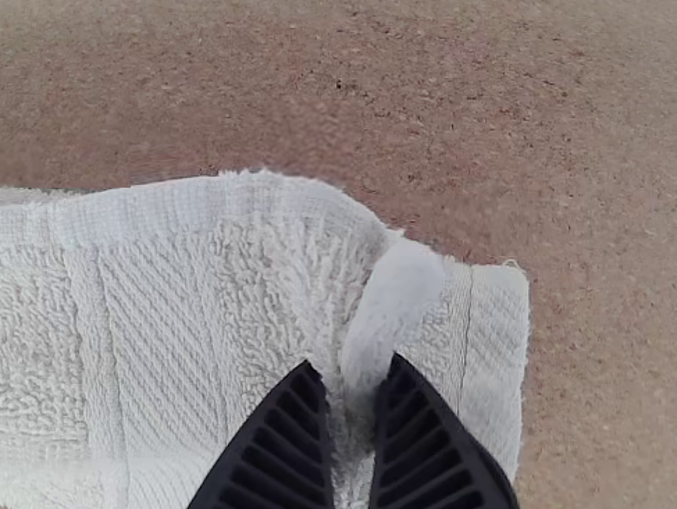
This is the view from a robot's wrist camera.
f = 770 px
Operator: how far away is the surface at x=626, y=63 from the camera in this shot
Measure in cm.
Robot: The depth is 23.2 cm.
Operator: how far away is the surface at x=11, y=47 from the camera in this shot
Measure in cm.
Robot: The depth is 22.8 cm.
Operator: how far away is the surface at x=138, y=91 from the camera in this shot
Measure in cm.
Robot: The depth is 22.4 cm.
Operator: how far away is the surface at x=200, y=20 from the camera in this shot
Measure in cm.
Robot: The depth is 23.0 cm.
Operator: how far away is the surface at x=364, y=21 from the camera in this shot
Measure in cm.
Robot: The depth is 23.1 cm.
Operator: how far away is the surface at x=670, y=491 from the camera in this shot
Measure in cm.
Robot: The depth is 20.1 cm.
